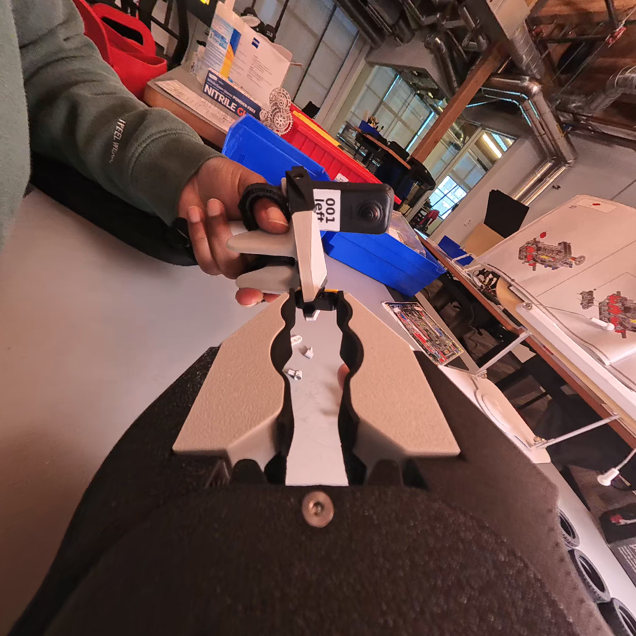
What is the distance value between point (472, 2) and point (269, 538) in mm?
4787

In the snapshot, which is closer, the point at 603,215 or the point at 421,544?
the point at 421,544

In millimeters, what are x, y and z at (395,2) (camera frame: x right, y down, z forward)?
(1329, -5422, 4677)

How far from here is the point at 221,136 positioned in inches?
24.58

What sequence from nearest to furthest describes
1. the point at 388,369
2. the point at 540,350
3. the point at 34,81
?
the point at 388,369 < the point at 34,81 < the point at 540,350

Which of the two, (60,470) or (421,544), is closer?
(421,544)

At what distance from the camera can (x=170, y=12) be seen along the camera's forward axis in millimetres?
3766

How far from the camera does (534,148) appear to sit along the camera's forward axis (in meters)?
4.298

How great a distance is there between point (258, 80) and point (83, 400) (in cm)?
122.1

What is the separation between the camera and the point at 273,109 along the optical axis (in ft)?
2.129

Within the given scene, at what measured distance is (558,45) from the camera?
344.4cm

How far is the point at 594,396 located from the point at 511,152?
476.3 centimetres

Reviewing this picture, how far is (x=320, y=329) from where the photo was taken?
355mm

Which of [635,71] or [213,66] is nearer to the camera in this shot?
[213,66]

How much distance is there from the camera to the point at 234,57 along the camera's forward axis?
92.4 cm

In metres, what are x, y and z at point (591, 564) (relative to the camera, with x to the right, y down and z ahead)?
(0.309, 0.278, 0.303)

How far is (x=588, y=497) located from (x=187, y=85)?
2.962m

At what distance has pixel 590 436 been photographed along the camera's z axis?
137.1cm

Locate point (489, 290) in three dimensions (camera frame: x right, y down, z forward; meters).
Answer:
(1.285, -0.202, 2.021)

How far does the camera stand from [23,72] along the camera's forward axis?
0.217 meters

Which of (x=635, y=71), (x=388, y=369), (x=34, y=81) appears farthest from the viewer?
(x=635, y=71)

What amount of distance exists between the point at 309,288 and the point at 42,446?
0.156 metres

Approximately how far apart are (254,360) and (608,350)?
0.473 m
